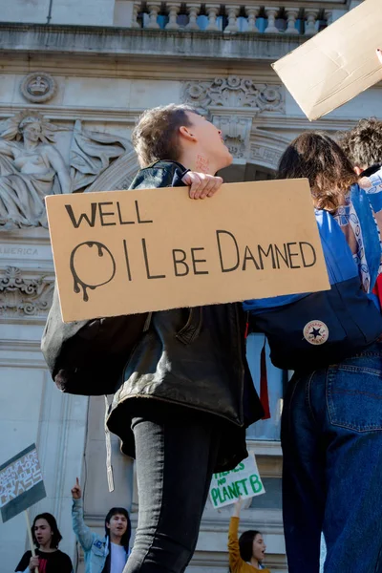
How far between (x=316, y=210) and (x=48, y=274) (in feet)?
20.4

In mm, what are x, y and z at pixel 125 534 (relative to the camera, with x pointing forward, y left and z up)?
(6484, 474, -1796)

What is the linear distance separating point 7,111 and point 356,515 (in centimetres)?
805

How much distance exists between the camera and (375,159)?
3459 millimetres

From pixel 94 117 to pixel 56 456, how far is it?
149 inches

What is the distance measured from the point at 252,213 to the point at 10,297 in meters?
6.44

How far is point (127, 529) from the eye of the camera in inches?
256

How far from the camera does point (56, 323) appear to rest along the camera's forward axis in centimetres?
287

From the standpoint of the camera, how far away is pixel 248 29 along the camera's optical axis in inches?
417

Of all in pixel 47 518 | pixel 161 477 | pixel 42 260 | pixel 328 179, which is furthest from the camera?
pixel 42 260

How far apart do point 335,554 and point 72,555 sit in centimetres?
564

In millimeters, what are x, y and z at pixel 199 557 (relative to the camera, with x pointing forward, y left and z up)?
(8047, -73, -2435)

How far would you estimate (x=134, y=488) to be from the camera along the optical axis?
8.25m

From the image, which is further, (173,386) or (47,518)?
(47,518)

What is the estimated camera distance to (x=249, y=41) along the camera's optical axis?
10.1m

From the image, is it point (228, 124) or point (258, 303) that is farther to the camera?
point (228, 124)

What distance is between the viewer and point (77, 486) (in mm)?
6809

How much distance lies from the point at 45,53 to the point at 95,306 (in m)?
7.93

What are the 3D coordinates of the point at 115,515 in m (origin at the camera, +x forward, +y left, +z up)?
(6.53, 0.55, -1.67)

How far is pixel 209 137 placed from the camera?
3307 millimetres

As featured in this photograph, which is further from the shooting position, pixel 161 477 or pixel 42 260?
pixel 42 260

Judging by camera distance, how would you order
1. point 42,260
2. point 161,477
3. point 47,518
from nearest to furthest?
point 161,477, point 47,518, point 42,260

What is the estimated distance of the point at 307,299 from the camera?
2854mm
